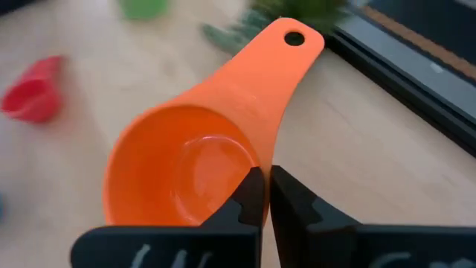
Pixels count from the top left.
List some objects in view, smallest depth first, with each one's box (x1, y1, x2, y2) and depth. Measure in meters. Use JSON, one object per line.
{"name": "green plant", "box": [202, 0, 347, 55], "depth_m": 0.210}
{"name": "black picture frame", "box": [326, 7, 476, 156], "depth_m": 0.242}
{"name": "red measuring cup", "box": [1, 56, 62, 123], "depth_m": 0.295}
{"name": "green plastic object", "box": [202, 10, 273, 56], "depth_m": 0.318}

